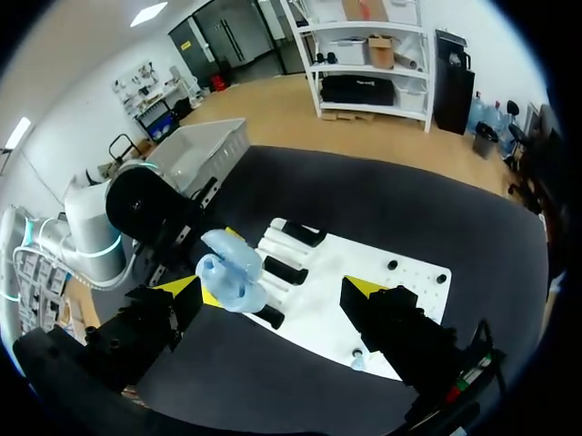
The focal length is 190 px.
* **camera-to-point at [282, 338] distance:** 0.21 meters
* **measured depth of the point at [185, 68]:** 3.20 meters
* **distance camera to the point at [331, 352]:** 0.18 meters
* **lens-to-point at [205, 203] distance:** 0.19 meters
* **real distance the point at [282, 338] to the point at [388, 114]:** 2.06 meters
* **the point at [388, 114] depth estimate:** 1.53 meters
* **the point at [191, 64] camera depth:** 3.14 meters
* **the point at [231, 108] depth (from camera):** 2.67 meters
